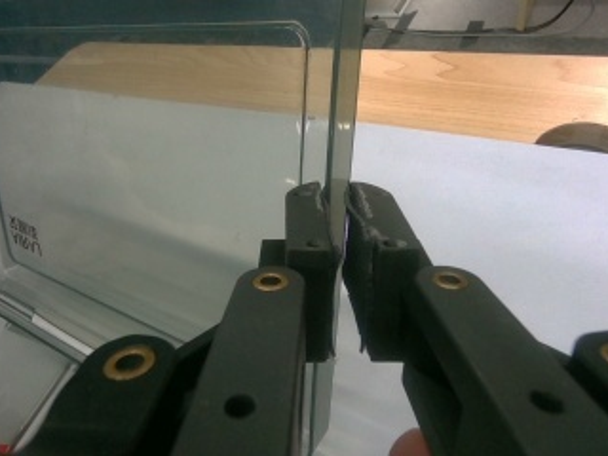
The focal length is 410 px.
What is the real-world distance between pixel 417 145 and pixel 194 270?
140mm

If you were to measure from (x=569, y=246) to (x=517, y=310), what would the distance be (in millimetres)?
38

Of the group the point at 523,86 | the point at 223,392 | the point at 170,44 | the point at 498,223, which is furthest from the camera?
the point at 523,86

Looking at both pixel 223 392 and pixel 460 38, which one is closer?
pixel 223 392

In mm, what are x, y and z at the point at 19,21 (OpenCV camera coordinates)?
(-120, -87, 173)

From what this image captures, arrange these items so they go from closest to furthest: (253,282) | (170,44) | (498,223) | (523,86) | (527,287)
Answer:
(253,282), (170,44), (527,287), (498,223), (523,86)

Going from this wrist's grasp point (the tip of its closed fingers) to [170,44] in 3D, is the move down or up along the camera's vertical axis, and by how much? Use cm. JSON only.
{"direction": "up", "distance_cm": 7.3}

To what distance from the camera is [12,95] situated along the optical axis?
18.5 cm

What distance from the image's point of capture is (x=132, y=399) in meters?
0.052

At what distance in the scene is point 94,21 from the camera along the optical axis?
0.530 feet

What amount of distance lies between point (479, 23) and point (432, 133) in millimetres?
1422

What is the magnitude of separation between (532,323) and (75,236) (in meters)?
0.203

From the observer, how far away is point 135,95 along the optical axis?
0.540ft

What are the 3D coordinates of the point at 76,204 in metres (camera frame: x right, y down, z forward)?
(-0.104, -0.011, 0.190)

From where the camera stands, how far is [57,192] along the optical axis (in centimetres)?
19.3

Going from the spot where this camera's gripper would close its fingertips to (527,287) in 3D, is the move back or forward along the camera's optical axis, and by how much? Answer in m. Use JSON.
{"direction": "forward", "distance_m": 0.058}

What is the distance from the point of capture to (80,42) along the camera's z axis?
0.166 m

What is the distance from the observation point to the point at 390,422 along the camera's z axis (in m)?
0.157

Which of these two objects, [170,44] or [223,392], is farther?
[170,44]

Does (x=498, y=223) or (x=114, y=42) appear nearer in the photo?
(x=114, y=42)

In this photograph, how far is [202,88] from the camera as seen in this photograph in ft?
0.495

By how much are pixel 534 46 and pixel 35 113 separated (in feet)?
4.649

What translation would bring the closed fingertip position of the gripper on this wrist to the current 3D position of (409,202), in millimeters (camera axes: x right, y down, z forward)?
(45, -20, 98)

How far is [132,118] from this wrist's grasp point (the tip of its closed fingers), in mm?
109

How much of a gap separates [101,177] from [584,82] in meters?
0.277

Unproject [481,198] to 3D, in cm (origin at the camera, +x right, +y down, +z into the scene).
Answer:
(8.7, -1.4, 20.1)

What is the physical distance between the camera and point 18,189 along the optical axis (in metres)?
0.201
